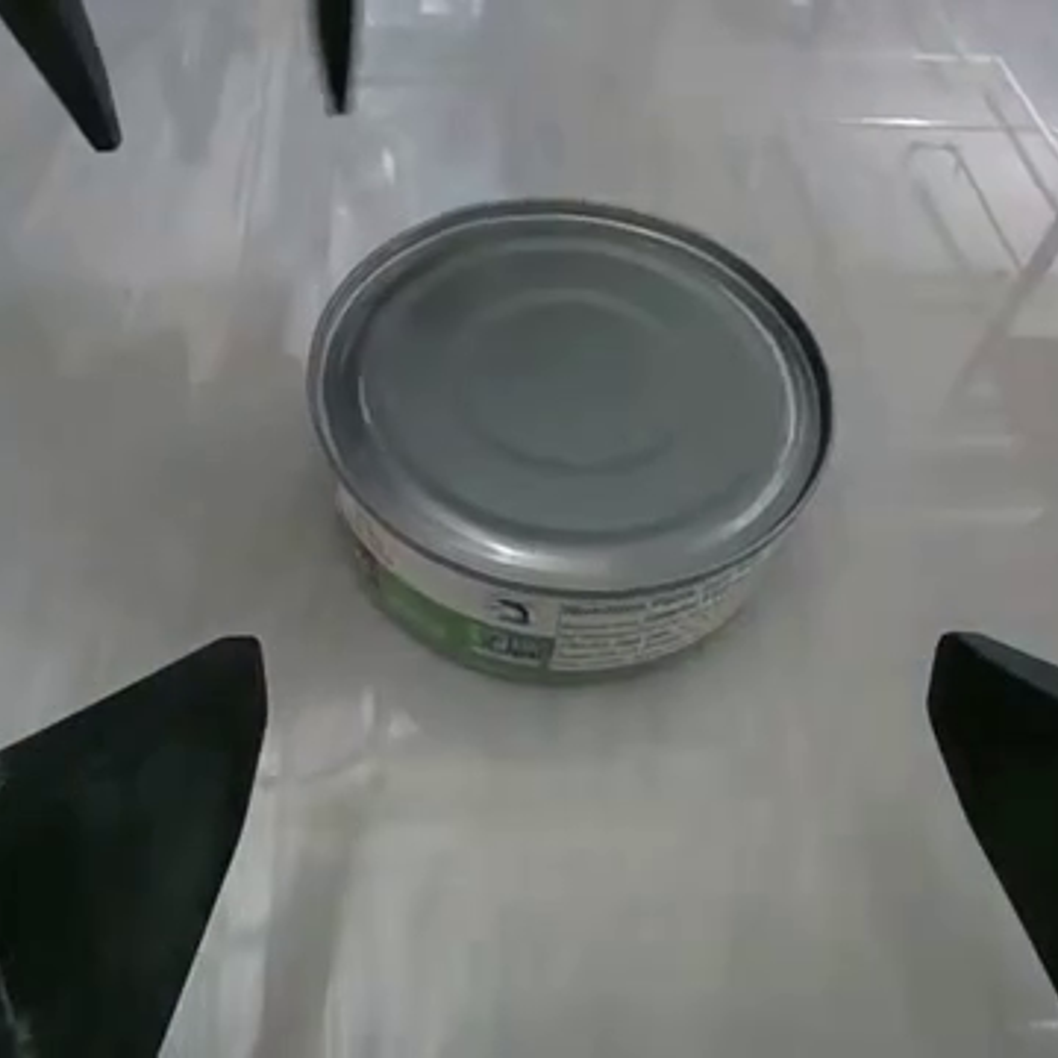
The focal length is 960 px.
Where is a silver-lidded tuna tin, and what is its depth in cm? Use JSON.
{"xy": [571, 377], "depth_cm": 15.6}
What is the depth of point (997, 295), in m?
0.23
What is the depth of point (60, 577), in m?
0.17
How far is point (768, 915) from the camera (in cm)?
14.6
